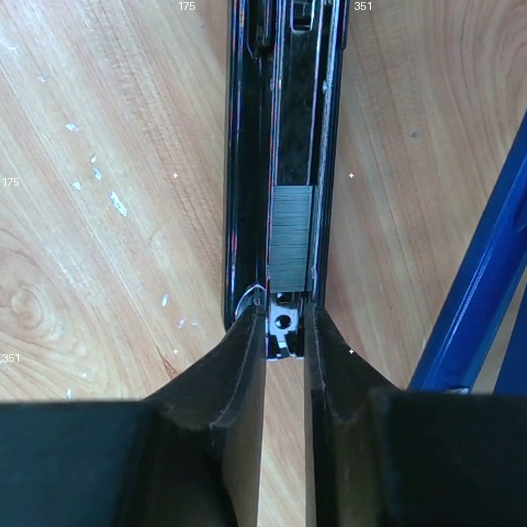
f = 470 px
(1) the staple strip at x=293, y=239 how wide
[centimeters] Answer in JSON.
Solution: {"estimate_cm": 1.2}
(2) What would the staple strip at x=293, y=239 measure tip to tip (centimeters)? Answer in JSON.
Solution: {"estimate_cm": 3.3}
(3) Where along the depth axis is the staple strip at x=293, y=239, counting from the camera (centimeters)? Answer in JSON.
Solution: {"estimate_cm": 14.2}
